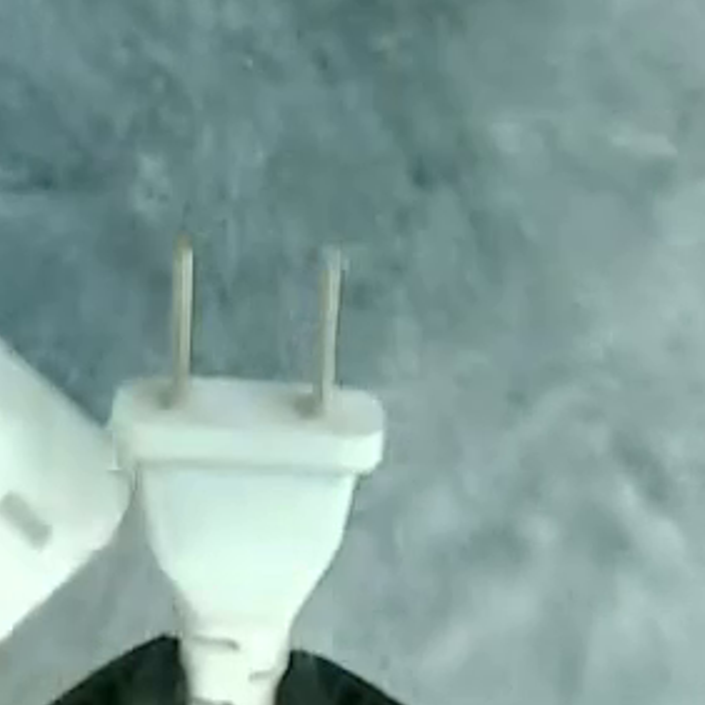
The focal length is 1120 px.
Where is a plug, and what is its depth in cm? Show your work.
Location: (246, 468)
Endpoints: (145, 522), (376, 464)
Apparent span = sqrt((376 - 145)**2 + (522 - 464)**2) = 238 px
True span ~ 2.4 cm
Distance = focal length * true span / apparent span = 1120 * 2.4 / 238 = 11.3 cm
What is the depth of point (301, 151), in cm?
13.1
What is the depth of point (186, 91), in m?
0.128
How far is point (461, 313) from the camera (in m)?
0.139
